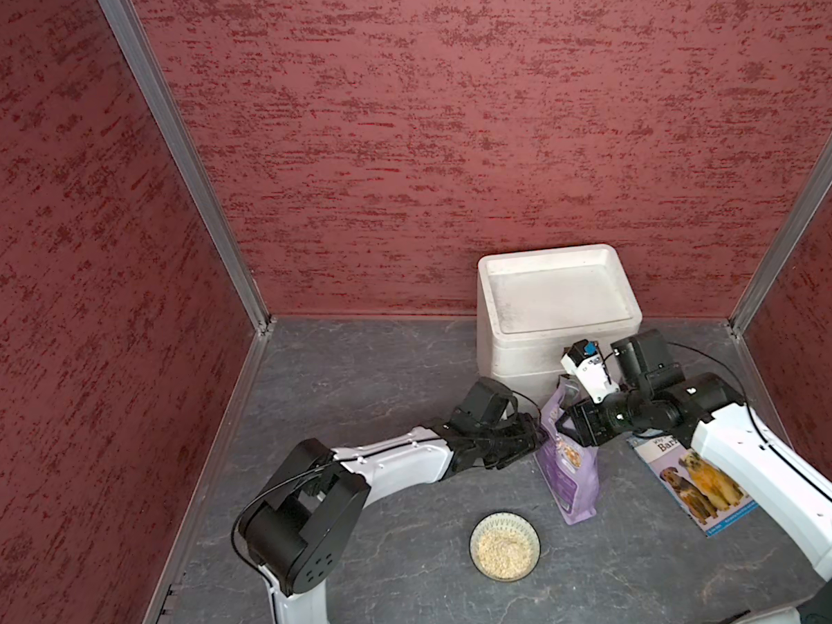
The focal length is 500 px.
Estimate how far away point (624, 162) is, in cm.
95.2
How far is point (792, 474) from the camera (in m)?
0.48
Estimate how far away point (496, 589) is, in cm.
83.7
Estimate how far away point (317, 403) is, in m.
1.07
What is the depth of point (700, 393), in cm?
56.7
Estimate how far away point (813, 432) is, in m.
1.01
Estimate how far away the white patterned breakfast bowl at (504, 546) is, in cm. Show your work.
True size ≈ 12.2 cm
Edges: (467, 546), (540, 546)
Size in the image = 540 - 467 = 73 px
Depth = focal length * true size / size in the image = 500 * 12.2 / 73 = 83.6 cm
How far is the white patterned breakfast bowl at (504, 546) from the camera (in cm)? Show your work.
True size ≈ 11.3 cm
Edges: (504, 510), (504, 582)
Size in the image = 582 - 510 = 72 px
Depth = focal length * true size / size in the image = 500 * 11.3 / 72 = 78.5 cm
